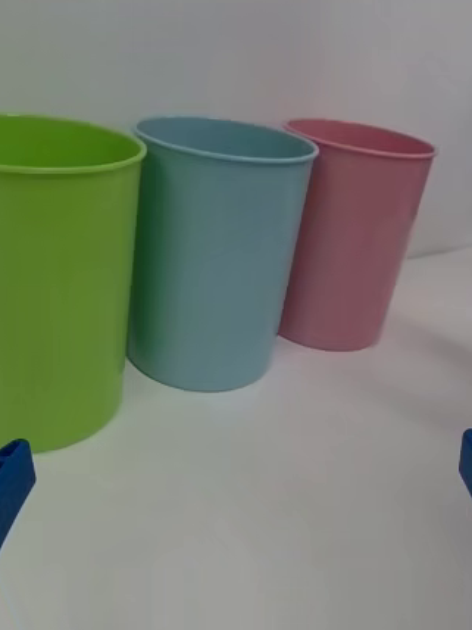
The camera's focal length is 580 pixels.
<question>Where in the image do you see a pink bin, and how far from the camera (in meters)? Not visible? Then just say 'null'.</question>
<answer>[350, 233], 0.565 m</answer>
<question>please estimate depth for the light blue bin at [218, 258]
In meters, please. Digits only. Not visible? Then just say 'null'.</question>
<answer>0.475</answer>
